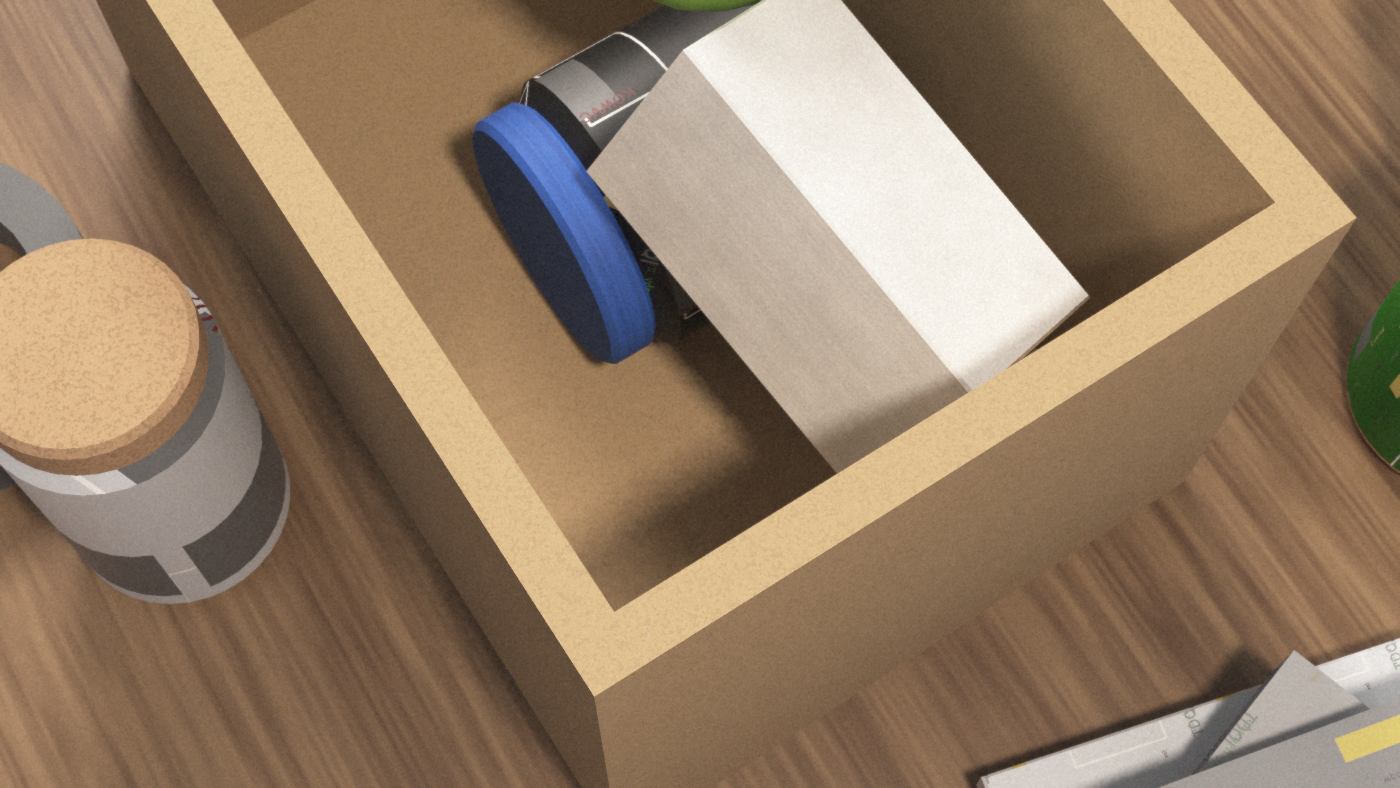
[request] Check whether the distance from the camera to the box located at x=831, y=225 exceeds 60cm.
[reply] Nope
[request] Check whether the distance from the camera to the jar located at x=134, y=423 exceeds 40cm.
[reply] Yep
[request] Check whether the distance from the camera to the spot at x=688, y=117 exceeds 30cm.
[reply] Yep
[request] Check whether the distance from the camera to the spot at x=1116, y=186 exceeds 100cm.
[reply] Nope
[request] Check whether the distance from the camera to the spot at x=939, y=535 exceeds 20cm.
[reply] Yep
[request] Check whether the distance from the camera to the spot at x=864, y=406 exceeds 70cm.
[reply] Nope
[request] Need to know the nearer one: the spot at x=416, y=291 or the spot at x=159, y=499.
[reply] Of the spot at x=416, y=291 and the spot at x=159, y=499, nearest the camera position is the spot at x=159, y=499.
